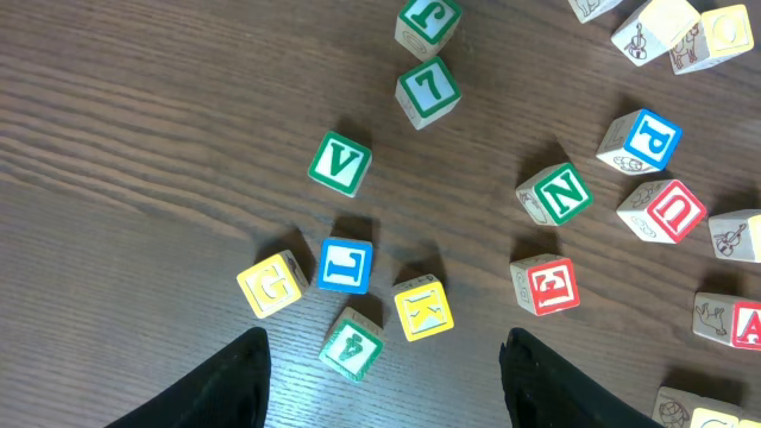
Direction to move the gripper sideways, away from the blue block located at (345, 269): right.
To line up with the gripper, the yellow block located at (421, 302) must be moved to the left in this image.
